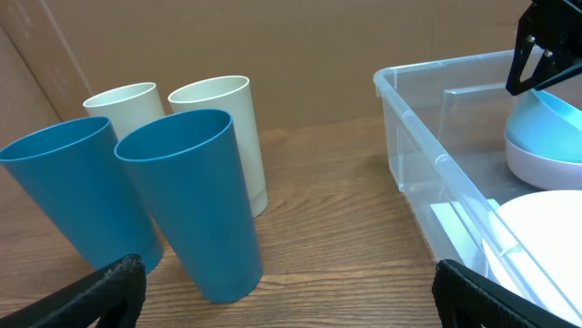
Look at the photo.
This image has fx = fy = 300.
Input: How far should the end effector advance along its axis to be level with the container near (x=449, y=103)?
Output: 31.4 centimetres
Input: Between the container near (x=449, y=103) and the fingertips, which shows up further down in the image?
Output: the fingertips
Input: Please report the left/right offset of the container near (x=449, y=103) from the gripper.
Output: 20.9 centimetres right
